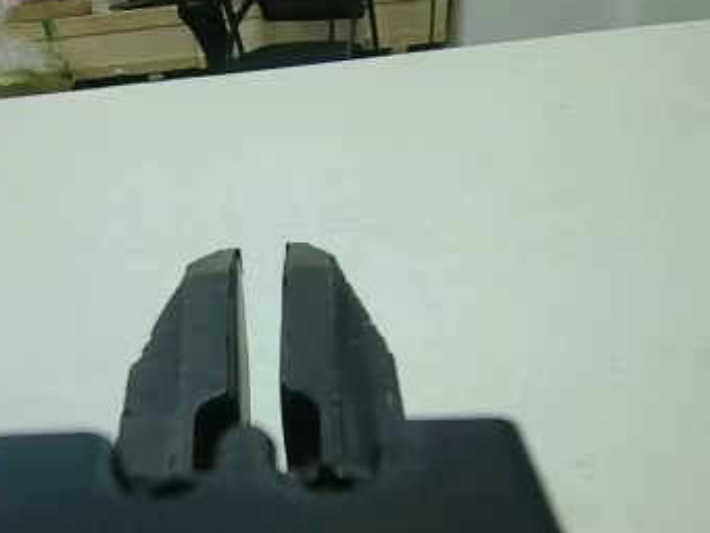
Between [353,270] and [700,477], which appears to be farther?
[353,270]

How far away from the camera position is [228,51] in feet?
7.630

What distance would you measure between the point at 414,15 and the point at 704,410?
2.699 meters

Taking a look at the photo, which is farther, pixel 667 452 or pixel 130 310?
pixel 130 310

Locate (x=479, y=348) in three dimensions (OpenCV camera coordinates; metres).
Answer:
(0.045, 0.030, 0.233)

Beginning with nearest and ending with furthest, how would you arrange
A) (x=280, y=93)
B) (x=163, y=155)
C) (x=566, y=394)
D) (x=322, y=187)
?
(x=566, y=394) < (x=322, y=187) < (x=163, y=155) < (x=280, y=93)

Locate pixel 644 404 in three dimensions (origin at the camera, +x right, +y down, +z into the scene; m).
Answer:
(0.089, 0.043, 0.207)

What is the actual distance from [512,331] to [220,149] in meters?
0.276

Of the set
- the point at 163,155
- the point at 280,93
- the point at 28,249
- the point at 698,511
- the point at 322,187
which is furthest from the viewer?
the point at 280,93

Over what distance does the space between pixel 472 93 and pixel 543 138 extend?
0.121m

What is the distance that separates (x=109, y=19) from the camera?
247.3 cm

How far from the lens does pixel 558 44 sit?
0.646m

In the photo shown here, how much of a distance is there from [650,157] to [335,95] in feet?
0.857

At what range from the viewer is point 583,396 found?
211 mm

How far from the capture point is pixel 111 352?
234mm

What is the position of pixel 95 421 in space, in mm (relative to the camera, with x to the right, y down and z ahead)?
(-89, 53, 200)

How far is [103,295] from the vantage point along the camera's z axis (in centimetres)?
27.0

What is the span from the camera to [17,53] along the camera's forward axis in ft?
7.441

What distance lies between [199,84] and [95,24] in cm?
222.5

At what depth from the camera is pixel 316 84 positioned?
0.581 m

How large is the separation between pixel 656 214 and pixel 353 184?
15.4 centimetres

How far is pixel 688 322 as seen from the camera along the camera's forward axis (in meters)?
0.245
